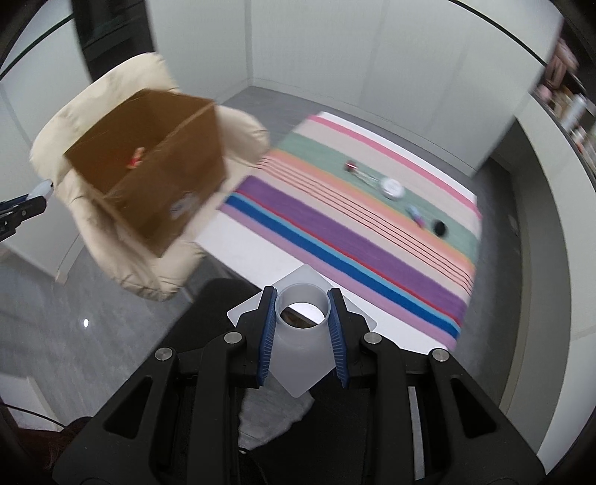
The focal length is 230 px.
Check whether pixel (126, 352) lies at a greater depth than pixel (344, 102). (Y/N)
N
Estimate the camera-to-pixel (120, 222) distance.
31.2 cm
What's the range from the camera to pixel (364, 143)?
61.5 cm
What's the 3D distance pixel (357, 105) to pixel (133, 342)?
189.0 cm
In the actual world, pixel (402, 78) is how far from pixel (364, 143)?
93.1 cm
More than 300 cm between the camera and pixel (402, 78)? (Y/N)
N
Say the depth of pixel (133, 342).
71.8 cm
